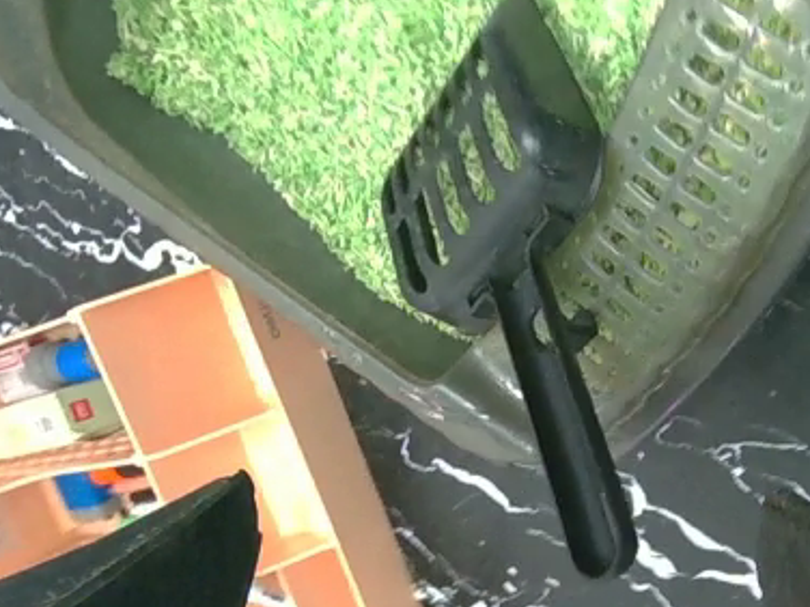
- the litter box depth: 9 inches.
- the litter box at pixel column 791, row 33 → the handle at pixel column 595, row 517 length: 6 inches.
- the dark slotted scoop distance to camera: 11 inches.
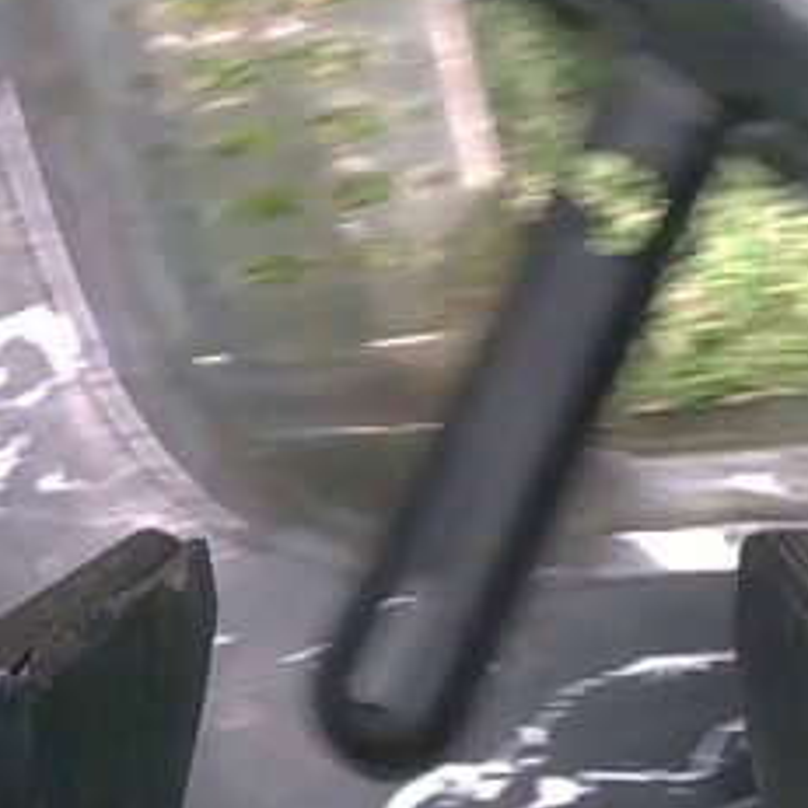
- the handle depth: 7 inches.
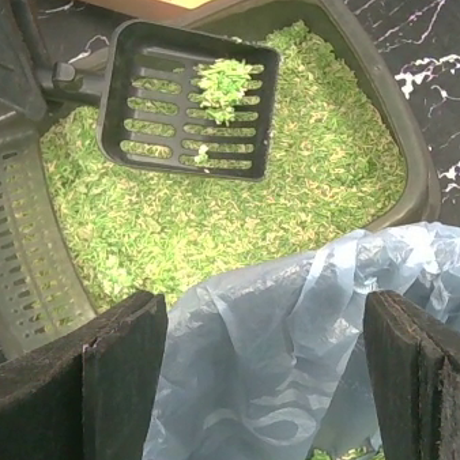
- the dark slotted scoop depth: 15 inches.
